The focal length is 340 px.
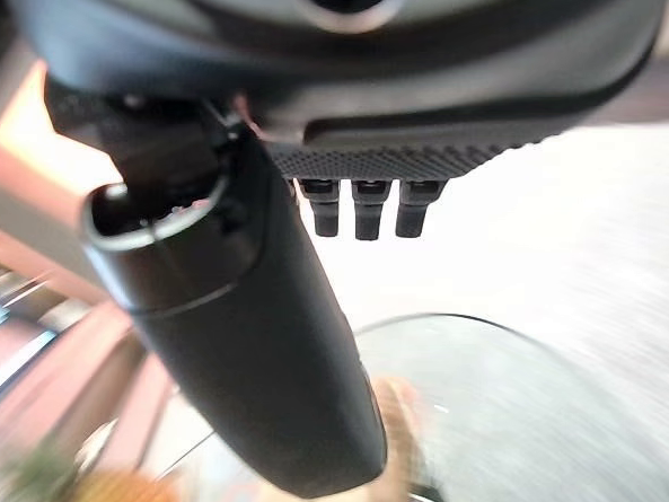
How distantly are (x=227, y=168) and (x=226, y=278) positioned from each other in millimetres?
22

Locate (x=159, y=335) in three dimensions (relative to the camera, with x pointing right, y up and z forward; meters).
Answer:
(-0.037, -0.018, 0.072)

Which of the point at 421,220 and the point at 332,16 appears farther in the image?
the point at 421,220

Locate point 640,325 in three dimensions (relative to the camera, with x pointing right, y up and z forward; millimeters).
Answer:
(192, -47, 207)

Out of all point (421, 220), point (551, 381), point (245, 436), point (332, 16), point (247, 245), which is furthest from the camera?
point (551, 381)

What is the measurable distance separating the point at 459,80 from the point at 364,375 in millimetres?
94

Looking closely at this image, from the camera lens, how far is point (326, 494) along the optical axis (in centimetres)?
12.5

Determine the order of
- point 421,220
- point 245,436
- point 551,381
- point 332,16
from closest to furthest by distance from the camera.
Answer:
point 332,16 < point 245,436 < point 421,220 < point 551,381

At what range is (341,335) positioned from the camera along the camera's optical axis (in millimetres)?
92

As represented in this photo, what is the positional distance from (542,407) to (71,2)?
0.262 m

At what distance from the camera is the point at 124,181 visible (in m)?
0.060

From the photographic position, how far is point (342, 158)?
0.074 metres

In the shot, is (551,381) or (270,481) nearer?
(270,481)

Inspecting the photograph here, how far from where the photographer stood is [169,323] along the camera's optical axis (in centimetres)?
7.0

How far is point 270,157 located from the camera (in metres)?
0.066

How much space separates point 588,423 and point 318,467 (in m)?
0.171

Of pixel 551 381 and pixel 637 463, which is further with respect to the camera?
pixel 551 381

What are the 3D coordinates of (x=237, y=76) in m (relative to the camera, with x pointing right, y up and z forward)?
(-0.015, 0.026, 0.052)

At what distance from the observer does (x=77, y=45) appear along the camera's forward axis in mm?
49

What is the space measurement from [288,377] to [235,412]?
0.63 inches

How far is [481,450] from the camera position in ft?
0.682

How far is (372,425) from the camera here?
11.5 cm

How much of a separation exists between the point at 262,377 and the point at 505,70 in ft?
0.257
